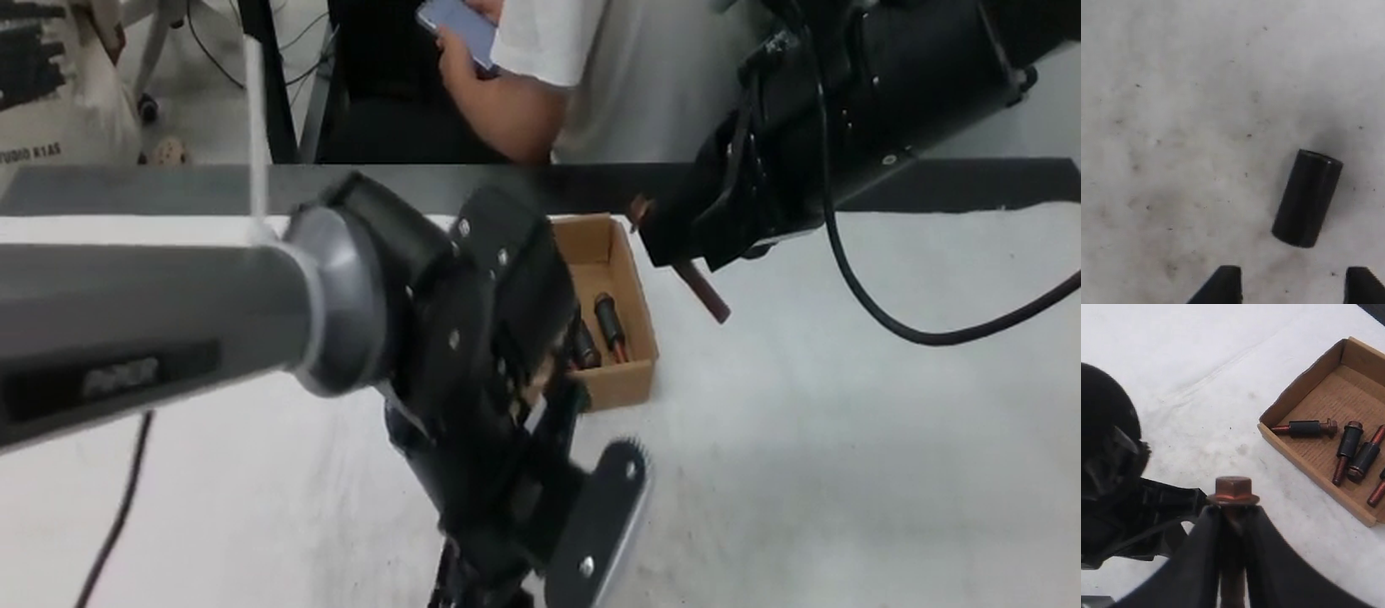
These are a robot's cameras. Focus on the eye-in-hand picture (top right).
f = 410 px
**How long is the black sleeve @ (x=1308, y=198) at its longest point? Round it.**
around 3 centimetres

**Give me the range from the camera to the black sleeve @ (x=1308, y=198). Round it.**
around 14 centimetres

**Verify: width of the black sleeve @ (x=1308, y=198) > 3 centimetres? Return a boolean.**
false

